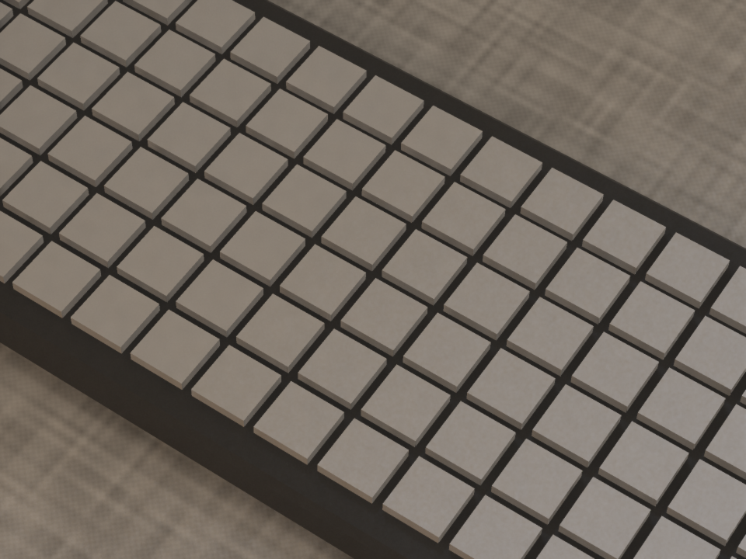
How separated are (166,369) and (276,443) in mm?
34

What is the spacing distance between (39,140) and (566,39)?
0.157 m

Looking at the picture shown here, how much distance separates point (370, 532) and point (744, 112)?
179 mm

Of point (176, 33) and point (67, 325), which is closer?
point (67, 325)

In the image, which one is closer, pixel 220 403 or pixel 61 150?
pixel 220 403

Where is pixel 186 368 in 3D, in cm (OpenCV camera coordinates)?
(-4.6, 2.2, 51.2)

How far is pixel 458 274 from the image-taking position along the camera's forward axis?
534mm

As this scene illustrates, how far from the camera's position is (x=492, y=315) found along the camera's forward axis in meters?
0.523

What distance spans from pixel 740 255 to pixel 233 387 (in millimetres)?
139

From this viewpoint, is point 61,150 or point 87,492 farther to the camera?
point 61,150

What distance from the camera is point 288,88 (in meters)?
0.568

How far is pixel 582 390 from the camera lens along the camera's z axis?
51.5cm

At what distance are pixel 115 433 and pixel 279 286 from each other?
56 millimetres

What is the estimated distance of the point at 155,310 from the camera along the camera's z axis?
1.716ft

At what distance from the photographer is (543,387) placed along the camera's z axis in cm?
51.2

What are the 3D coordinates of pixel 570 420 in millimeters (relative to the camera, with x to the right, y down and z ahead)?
(49, 35, 506)

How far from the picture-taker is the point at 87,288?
20.79 inches

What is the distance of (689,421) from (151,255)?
0.144 m

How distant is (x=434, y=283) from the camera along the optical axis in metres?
0.529

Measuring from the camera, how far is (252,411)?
0.506m

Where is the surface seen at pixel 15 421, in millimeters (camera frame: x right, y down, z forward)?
(-91, 36, 522)
